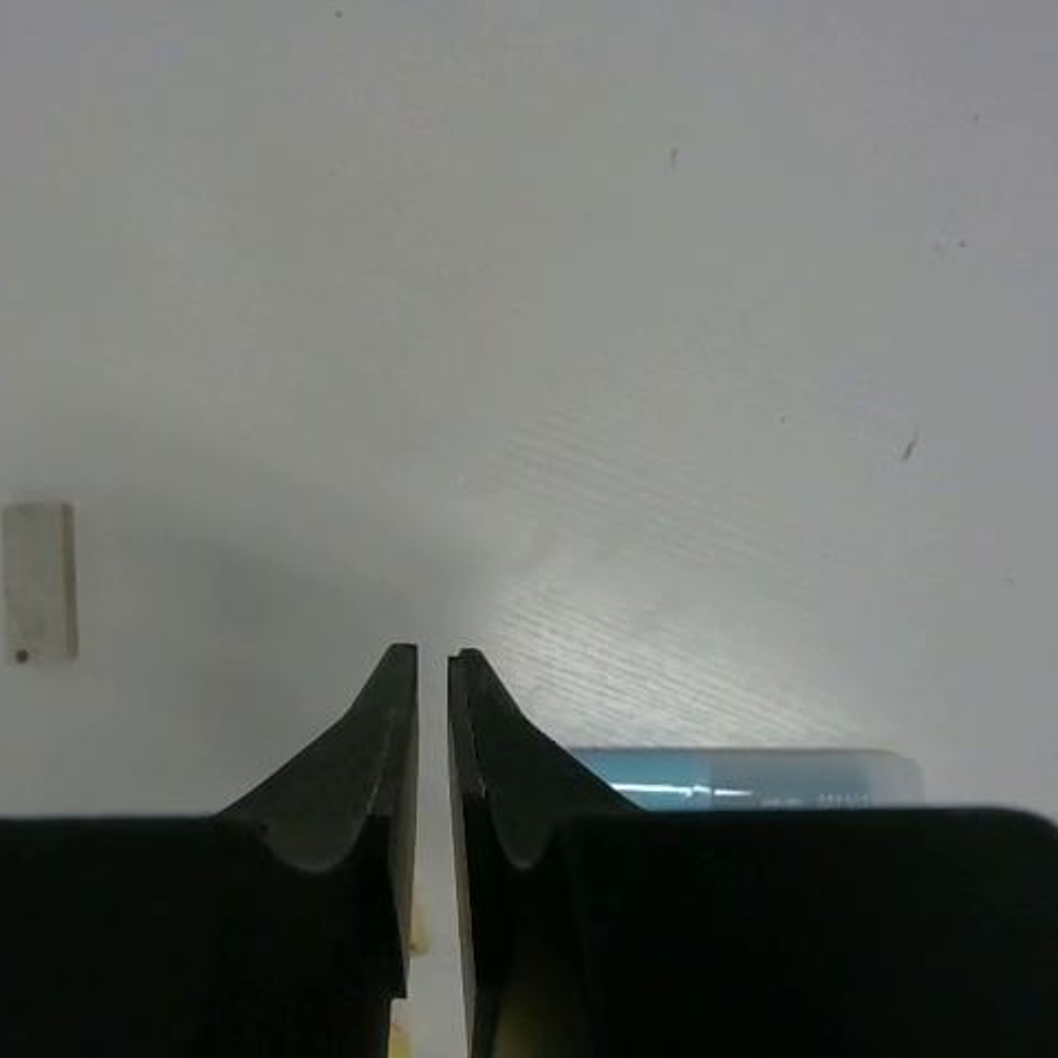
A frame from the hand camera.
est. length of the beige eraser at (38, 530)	5.4 cm.
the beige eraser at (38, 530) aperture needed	2.4 cm.
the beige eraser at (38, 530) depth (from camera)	29.5 cm.
